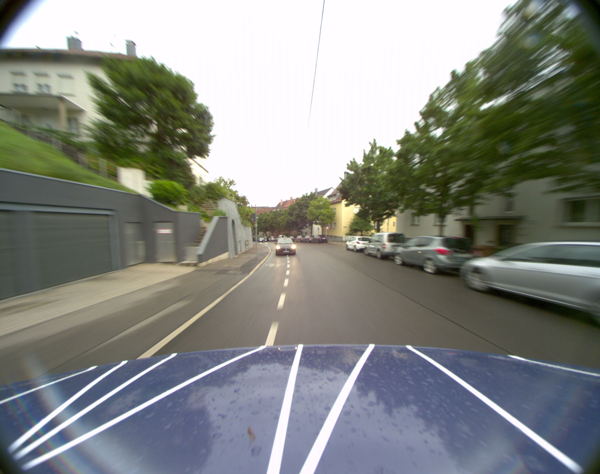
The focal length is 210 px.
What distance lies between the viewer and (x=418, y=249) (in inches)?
377

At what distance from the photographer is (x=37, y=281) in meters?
5.93

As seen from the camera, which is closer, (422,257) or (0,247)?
(0,247)

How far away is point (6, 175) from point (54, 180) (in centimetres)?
106

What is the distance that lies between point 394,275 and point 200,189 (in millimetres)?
12851

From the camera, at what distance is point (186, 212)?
1163 centimetres

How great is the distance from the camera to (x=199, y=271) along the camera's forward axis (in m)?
9.74

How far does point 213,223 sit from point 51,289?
6460 millimetres

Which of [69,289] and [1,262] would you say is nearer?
[1,262]

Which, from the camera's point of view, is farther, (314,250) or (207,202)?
(314,250)

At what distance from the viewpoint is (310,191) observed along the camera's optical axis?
153 feet

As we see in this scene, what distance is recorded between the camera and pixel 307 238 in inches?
1657

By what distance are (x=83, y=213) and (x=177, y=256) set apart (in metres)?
3.61

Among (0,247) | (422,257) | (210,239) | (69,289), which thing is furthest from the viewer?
(210,239)

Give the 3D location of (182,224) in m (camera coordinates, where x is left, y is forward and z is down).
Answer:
(5.77, 10.19, -0.71)

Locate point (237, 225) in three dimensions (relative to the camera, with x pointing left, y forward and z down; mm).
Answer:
(5365, 17658, -1153)

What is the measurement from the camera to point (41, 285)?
6041mm

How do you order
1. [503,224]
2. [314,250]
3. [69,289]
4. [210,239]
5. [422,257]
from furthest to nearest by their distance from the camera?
[314,250]
[503,224]
[210,239]
[422,257]
[69,289]

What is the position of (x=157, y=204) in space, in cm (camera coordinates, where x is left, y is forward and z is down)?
(683, 1004, -166)

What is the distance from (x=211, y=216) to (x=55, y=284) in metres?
7.55

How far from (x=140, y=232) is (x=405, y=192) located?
15.6 meters

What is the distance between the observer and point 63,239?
660cm

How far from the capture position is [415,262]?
967 centimetres
